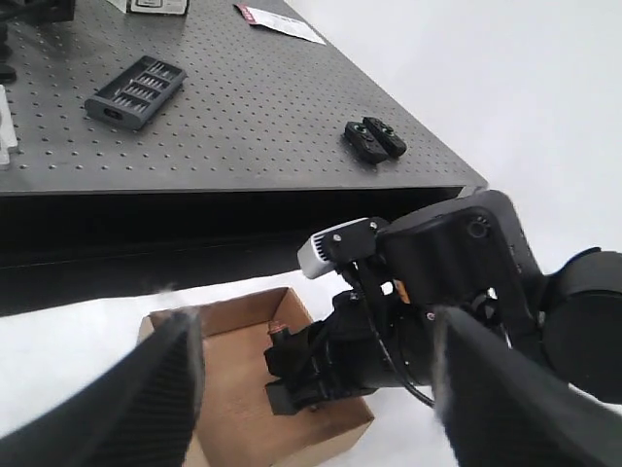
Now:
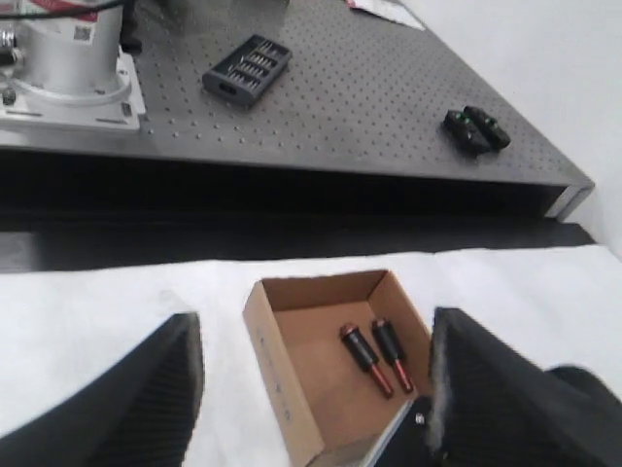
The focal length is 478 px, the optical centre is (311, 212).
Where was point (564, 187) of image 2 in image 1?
[460, 187]
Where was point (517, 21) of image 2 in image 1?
[408, 34]
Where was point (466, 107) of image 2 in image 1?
[365, 118]
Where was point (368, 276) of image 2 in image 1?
[269, 296]
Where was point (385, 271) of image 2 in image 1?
[285, 289]
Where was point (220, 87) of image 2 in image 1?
[104, 112]
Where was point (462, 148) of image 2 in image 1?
[361, 158]
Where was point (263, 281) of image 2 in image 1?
[152, 315]
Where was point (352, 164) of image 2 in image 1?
[250, 183]
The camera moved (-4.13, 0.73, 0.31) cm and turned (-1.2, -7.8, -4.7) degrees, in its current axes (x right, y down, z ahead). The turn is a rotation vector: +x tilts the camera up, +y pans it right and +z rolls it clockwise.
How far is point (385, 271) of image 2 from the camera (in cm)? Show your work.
In image 1: (285, 289)
Lens distortion: small
With the camera's turn undone = (285, 289) rotated by (1.2, 7.8, 4.7) degrees = (344, 279)
Parallax in x = 344 − 385 = -41 px
Pixels from centre = 344 − 311 = 33 px
Depth = (focal length × move right − pixels from centre × move ahead) ÷ parallax = (478 × (-4.13) − 33 × 0.31) ÷ (-41) = (-1974.14 − 10.23) ÷ (-41) = -1984.37 ÷ (-41) = 48.4 cm
